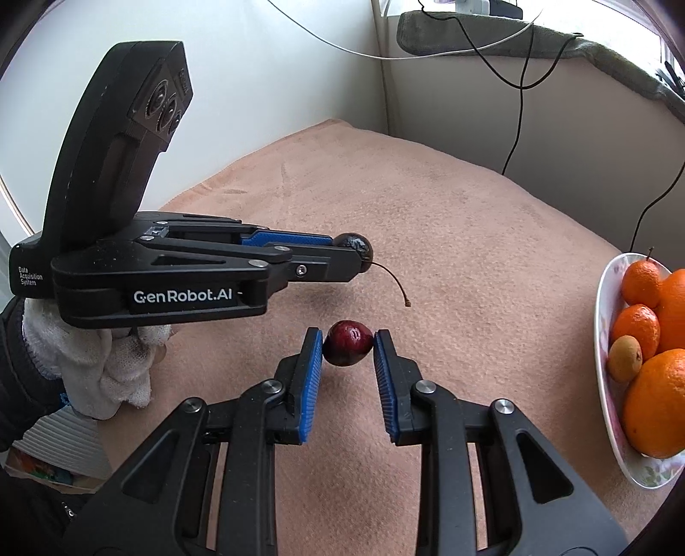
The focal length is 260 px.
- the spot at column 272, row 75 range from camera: 29cm
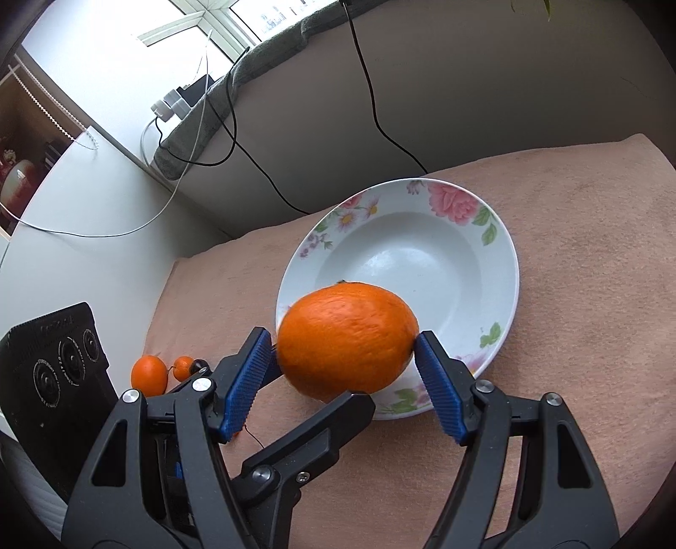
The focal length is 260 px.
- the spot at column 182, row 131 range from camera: 36cm
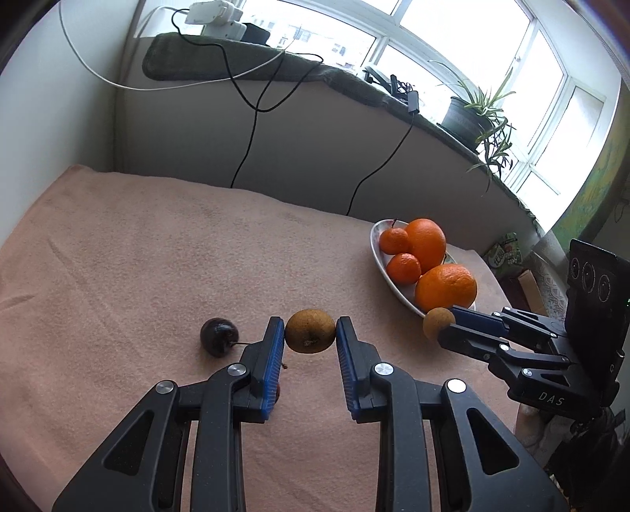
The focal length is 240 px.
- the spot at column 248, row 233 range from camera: 25cm
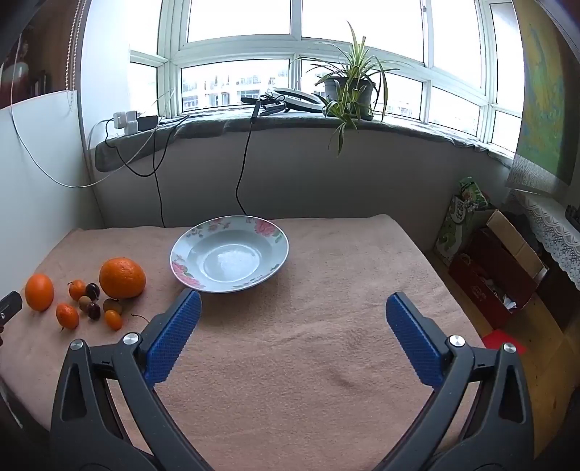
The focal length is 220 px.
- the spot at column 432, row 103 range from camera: 113cm
